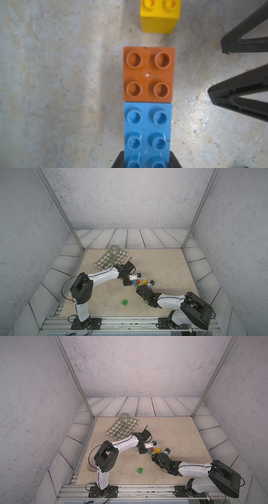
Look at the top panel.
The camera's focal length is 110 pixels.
- distance from camera to the orange-brown brick seen at 149,74: 0.063 m.
- the long light blue brick seen at 147,133 to the point at 32,31 straight line: 0.164 m.
- real distance the orange-brown brick seen at 149,74 to the point at 17,138: 0.203 m.
- depth margin the point at 32,31 over the point at 215,19: 0.023 m.
